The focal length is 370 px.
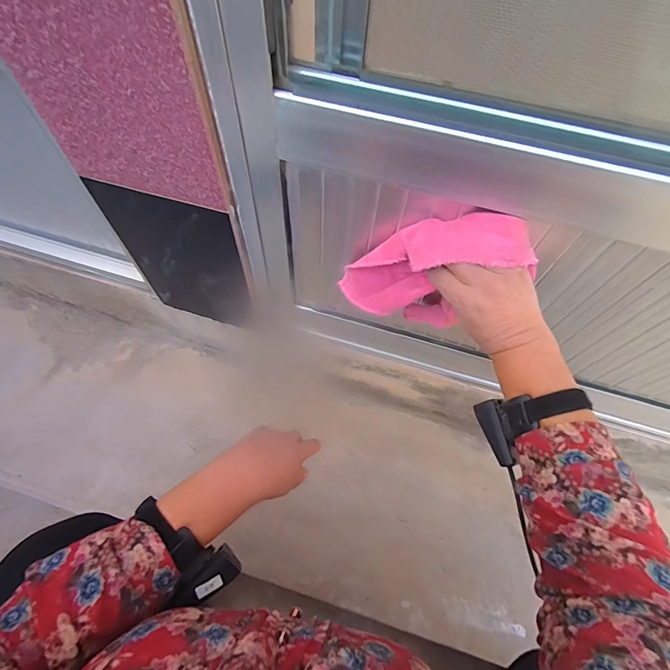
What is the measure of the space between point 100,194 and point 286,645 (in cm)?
55.0

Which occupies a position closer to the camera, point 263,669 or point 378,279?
point 263,669

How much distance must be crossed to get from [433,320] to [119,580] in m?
0.43

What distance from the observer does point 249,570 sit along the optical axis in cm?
62.0

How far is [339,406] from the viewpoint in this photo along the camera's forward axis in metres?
0.78

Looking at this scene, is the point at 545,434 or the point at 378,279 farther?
the point at 378,279

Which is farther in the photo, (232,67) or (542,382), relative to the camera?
(542,382)

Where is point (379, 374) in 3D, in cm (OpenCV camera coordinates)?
(8.6, 7.7, 70.9)

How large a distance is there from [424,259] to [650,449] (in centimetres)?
62.3

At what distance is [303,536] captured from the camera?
0.67 meters

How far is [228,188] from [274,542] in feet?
1.92

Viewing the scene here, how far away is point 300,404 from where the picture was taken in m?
0.77

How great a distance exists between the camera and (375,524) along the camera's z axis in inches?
27.33

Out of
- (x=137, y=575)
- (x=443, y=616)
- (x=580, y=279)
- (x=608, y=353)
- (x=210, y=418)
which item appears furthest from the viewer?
(x=210, y=418)

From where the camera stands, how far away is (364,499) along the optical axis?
0.72 meters

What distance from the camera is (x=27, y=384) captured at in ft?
2.53

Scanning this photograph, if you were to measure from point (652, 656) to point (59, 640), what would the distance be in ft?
1.28

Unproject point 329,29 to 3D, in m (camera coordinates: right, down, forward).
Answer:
(-0.005, -0.263, 0.315)

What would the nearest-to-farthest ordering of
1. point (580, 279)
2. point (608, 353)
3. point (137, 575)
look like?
point (137, 575)
point (580, 279)
point (608, 353)

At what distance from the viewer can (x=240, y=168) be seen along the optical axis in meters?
0.40

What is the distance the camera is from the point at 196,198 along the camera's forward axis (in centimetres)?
42.5

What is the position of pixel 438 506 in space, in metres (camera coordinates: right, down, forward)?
(0.199, 0.331, 0.705)

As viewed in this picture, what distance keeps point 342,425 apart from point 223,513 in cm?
43.5
